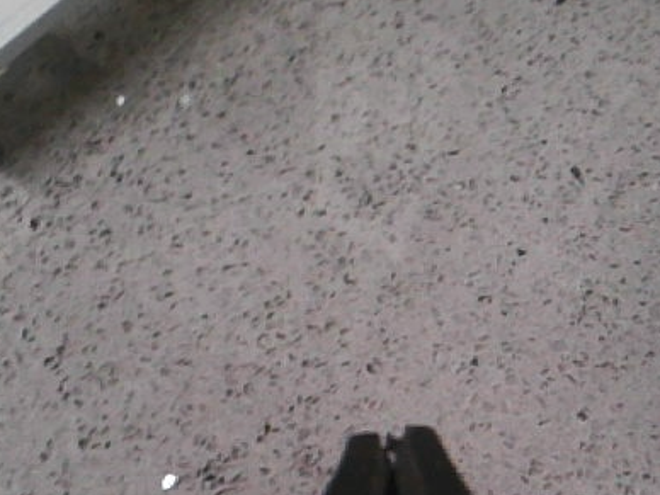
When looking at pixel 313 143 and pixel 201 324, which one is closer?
pixel 201 324

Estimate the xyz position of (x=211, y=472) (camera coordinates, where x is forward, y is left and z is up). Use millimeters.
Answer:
(198, 28, -53)

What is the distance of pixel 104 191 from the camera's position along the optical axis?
232 mm

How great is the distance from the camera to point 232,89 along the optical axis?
0.825 feet

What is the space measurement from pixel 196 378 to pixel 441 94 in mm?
115

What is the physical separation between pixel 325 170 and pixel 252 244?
32mm

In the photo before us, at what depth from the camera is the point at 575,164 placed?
0.25 meters

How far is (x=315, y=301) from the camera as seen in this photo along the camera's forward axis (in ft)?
0.73

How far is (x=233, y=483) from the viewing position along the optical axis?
19.7 cm

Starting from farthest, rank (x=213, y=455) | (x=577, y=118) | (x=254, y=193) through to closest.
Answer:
(x=577, y=118) → (x=254, y=193) → (x=213, y=455)

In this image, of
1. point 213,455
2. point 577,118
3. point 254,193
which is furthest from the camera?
point 577,118

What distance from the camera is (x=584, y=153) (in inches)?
9.88

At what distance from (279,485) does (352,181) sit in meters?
0.09

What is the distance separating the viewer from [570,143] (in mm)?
252

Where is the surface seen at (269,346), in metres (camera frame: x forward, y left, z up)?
(0.215, 0.015, -0.025)

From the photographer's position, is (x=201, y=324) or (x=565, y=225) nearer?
(x=201, y=324)

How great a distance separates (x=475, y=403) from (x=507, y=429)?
10 mm

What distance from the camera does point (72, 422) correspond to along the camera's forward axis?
0.20 metres

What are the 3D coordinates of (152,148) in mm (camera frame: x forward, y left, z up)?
(240, 49, 27)

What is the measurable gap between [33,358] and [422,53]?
0.14 m

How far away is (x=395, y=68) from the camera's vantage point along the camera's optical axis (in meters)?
0.26

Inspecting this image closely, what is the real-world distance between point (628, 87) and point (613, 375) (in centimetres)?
9.9
